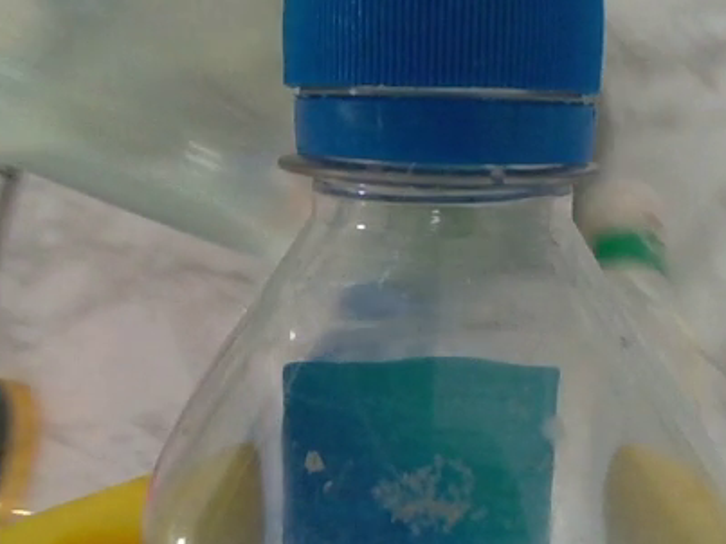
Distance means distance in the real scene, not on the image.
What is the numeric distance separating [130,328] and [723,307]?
464mm

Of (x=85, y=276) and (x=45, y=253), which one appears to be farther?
(x=45, y=253)

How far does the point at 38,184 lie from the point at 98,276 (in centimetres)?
20.5

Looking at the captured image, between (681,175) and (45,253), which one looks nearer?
(681,175)

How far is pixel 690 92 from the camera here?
0.369 metres

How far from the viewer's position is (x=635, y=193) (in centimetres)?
35.0

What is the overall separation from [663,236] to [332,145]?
1.033 feet

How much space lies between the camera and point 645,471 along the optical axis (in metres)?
0.074

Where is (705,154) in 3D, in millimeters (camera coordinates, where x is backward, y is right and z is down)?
(-354, 180, -62)

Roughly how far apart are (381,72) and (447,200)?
0.050ft

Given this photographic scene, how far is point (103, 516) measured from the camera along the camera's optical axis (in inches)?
3.03

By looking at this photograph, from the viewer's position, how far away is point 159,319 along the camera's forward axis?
59.4cm

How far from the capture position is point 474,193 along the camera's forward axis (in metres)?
0.074

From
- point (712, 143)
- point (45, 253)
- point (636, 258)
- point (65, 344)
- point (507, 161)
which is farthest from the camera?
point (45, 253)

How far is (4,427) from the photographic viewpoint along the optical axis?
2.097 ft

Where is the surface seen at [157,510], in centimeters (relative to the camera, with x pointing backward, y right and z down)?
(-7.7, -2.1, 2.4)

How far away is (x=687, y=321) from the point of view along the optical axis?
335 mm
